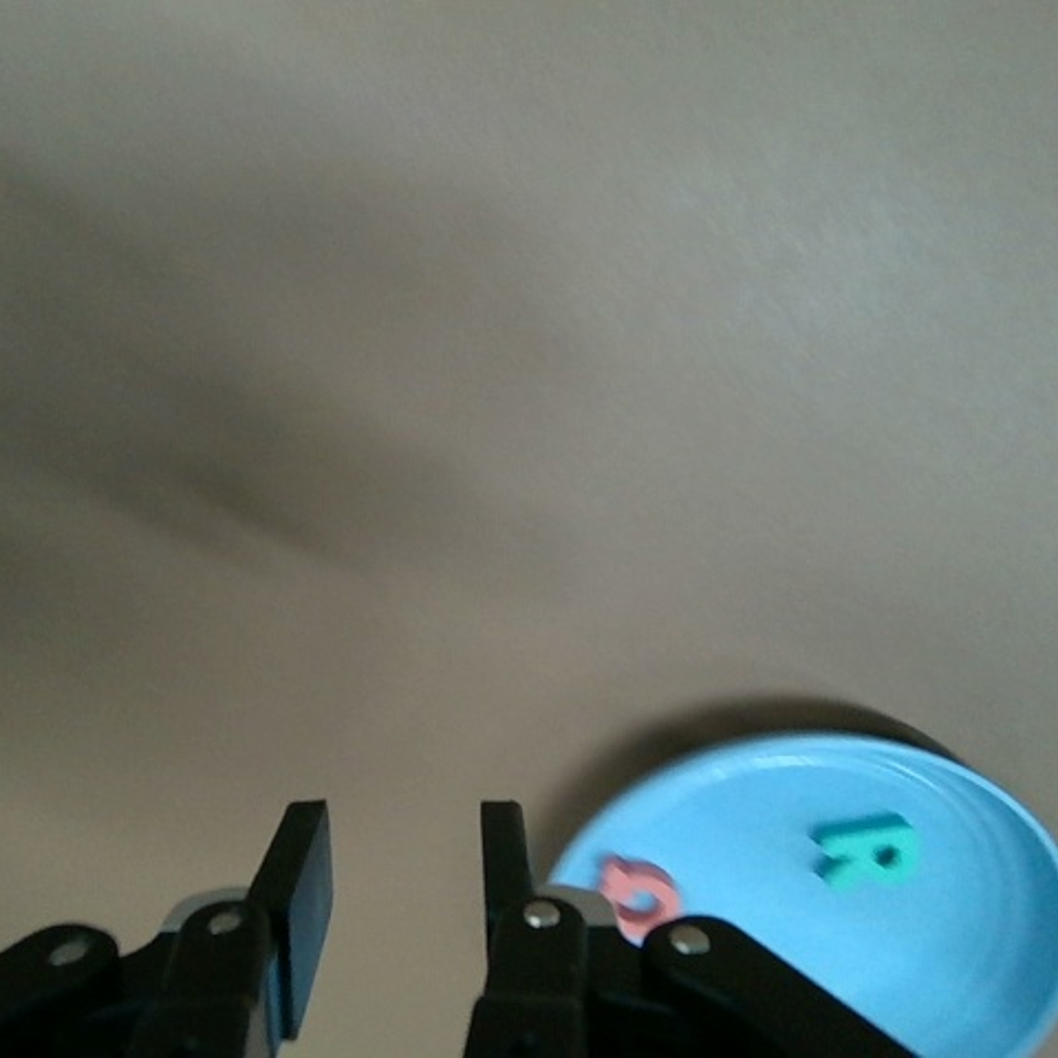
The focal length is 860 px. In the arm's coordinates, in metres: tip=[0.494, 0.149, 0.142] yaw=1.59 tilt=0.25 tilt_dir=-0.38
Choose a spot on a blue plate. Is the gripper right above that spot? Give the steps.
Blue plate: at (981, 968)
Going straight down, the gripper lands at: (463, 564)
Offset right in the image ~ 0.204 m
Offset up in the image ~ -0.163 m
Image right, in the arm's axes = (cos(yaw), sin(yaw)) = (cos(1.59), sin(1.59)) = (-0.019, 1.000)
Image up, in the arm's axes = (-sin(yaw), cos(yaw)) = (-1.000, -0.019)
Move = offset right * image right + offset up * image up = 0.204 * (-0.019, 1.000) + (-0.163) * (-1.000, -0.019) = (0.159, 0.207) m
New position = tip + move = (0.494, 0.149) + (0.159, 0.207) = (0.653, 0.356) m
Length of the move = sqrt(0.159**2 + 0.207**2) = 0.261 m
Lined up (within 0.02 m)? 0.261 >= 0.02, so no
